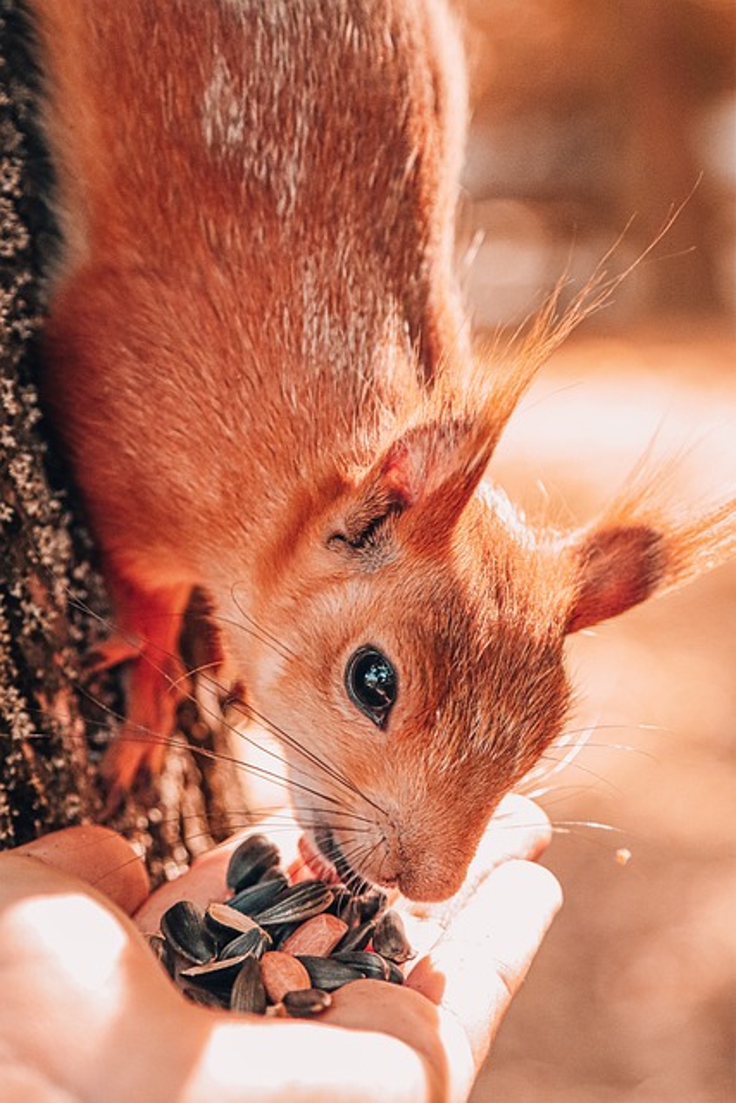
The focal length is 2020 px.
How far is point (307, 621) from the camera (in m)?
0.380
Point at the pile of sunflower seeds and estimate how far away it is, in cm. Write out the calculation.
Position in the image: (278, 941)
Opposite edges: (154, 941), (405, 938)
Apparent size = √((405 − 154)² + (941 − 938)²) = 251 px
Physical size ≈ 4.3 cm
Distance from the camera = focal length × physical size ÷ apparent size = 2020 × 4.3 ÷ 251 = 34.6 cm
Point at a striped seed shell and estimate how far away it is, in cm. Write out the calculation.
Position in the image: (297, 903)
Opposite edges: (257, 921), (331, 890)
Apparent size = √((331 − 257)² + (921 − 890)²) = 80 px
Physical size ≈ 1.4 cm
Distance from the camera = focal length × physical size ÷ apparent size = 2020 × 1.4 ÷ 80 = 35.4 cm
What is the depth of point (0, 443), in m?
0.352
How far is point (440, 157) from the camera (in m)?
0.409
